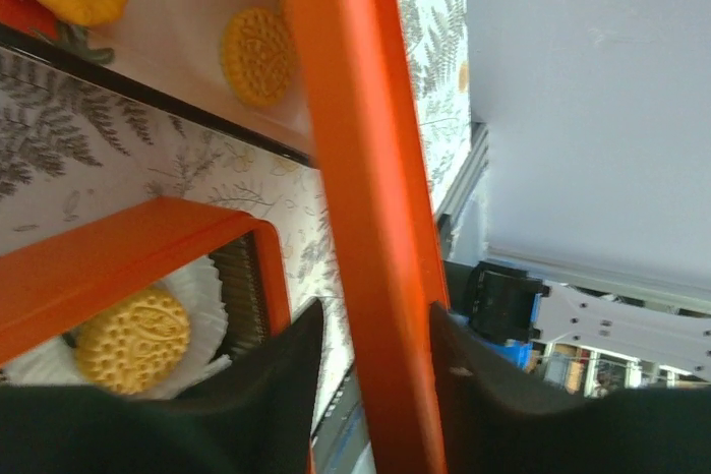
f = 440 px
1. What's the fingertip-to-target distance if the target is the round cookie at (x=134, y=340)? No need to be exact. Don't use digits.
twelve centimetres
